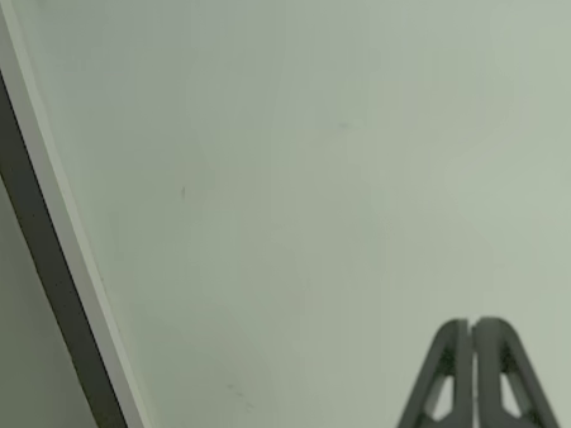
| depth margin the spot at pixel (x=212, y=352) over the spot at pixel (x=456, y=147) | 18.8 cm |
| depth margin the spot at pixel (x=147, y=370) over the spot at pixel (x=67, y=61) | 14.4 cm |
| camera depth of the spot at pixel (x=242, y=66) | 64.8 cm |
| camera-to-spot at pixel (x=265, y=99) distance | 65.5 cm |
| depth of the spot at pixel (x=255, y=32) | 63.1 cm |
